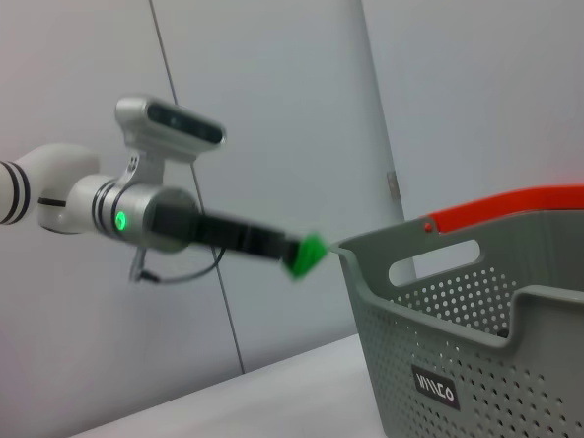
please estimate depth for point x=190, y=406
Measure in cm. about 77.0 cm
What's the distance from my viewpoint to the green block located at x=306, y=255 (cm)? about 52.4 cm
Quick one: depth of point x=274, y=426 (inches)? about 26.0 in
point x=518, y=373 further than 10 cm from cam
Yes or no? yes
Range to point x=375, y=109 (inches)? about 36.4 in
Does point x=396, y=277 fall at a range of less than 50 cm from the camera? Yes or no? no
